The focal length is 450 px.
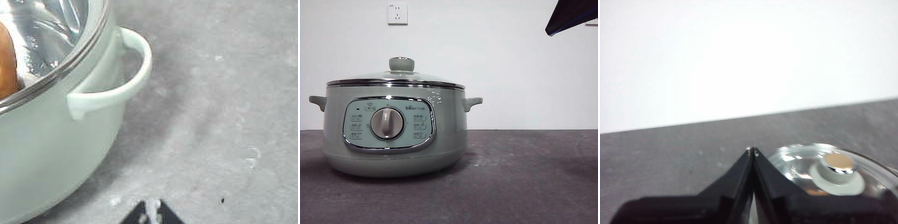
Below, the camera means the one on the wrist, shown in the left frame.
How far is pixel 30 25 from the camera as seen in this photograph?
1.326 feet

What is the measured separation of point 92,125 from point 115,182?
0.268 feet

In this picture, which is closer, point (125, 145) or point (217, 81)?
point (125, 145)

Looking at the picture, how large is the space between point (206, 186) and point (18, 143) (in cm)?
16.6

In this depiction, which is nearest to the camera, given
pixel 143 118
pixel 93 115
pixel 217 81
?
pixel 93 115

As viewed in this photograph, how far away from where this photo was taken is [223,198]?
14.35 inches

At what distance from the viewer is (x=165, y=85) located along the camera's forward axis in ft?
1.467

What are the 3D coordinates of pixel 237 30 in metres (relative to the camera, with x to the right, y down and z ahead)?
(0.097, -0.088, 0.497)

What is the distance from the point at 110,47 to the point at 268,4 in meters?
0.285

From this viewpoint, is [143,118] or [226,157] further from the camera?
[143,118]

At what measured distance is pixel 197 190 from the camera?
1.215 feet

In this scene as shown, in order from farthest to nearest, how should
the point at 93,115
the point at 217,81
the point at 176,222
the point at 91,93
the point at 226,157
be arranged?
the point at 217,81 → the point at 226,157 → the point at 93,115 → the point at 91,93 → the point at 176,222

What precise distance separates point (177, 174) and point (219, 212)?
0.157 feet

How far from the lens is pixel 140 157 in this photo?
0.393 metres

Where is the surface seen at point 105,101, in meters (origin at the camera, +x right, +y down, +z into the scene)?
(-0.027, -0.006, 0.278)

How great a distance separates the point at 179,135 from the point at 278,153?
0.285ft

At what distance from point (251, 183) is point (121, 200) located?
0.107 m

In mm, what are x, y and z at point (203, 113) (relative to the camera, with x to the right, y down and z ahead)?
(51, 1, 423)

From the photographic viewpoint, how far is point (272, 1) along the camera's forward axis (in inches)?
20.85

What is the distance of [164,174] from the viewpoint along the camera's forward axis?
14.98 inches

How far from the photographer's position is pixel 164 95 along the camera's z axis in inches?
17.29

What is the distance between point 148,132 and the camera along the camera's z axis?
410 millimetres
